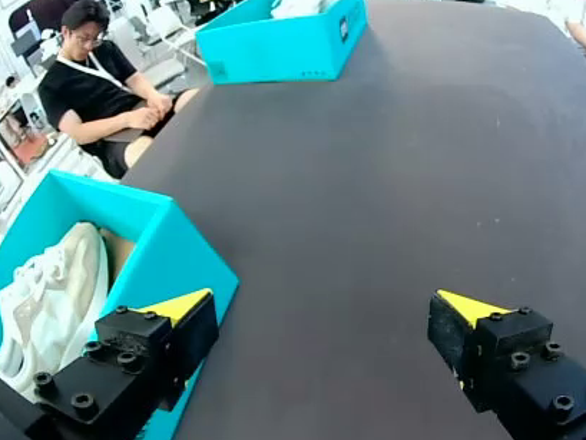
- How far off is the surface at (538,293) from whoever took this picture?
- Looks like 22.9 cm.
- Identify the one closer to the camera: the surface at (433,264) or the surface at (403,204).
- The surface at (433,264).
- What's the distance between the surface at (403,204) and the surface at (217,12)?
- Straight line: 305.8 cm.
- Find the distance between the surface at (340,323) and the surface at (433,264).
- Around 11.2 cm.
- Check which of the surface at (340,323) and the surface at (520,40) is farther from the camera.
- I think the surface at (520,40).
